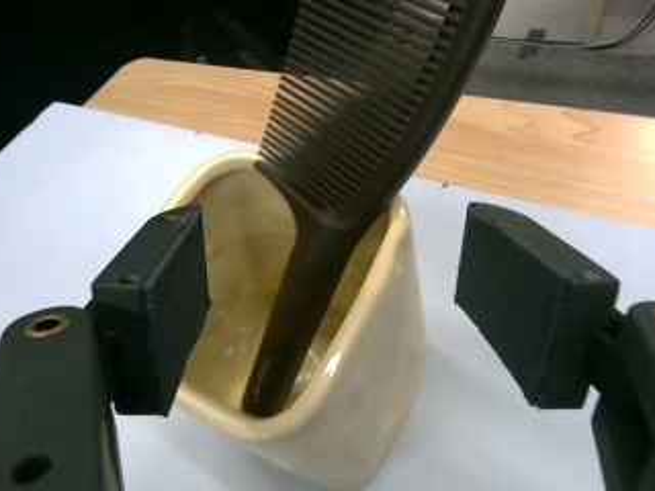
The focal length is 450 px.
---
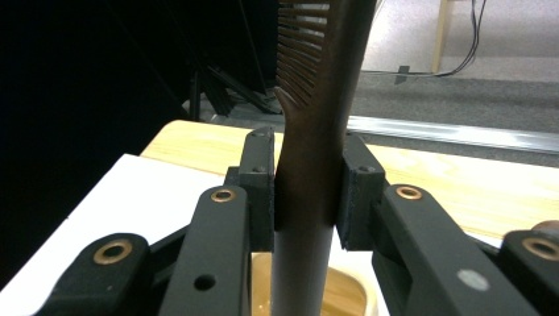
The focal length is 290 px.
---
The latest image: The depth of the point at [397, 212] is 66 millimeters.
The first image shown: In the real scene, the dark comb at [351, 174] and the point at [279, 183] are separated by 32 millimeters, point to point.
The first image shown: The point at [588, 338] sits 79 millimeters from the camera.
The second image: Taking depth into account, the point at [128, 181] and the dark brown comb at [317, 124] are 414 millimeters apart.
